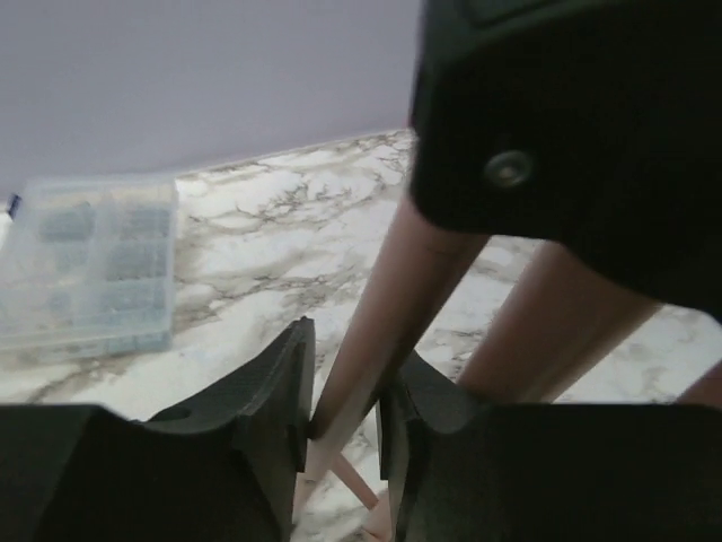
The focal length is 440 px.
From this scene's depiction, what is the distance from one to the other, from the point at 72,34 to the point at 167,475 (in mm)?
504

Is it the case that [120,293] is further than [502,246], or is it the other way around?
[502,246]

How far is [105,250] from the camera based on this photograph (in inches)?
15.23

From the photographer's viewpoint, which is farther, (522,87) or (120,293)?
(120,293)

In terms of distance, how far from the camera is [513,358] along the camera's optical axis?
82 mm

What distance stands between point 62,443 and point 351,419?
0.295 ft

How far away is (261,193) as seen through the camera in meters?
0.534

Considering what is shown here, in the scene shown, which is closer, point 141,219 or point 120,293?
point 120,293

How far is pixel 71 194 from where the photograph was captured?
1.405ft

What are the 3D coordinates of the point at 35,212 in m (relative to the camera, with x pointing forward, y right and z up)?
(0.404, -0.304, 0.059)

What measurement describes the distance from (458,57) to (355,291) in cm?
39.6

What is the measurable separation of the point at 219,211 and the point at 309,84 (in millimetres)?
212

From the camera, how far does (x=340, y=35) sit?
0.554m

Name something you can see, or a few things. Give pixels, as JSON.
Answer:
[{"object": "small clear plastic box", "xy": [90, 265]}]

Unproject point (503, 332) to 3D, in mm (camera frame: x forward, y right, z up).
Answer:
(83, 26, -10)

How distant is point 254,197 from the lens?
20.82 inches

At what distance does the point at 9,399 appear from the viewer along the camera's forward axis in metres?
0.322

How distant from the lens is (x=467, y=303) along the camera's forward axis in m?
0.455
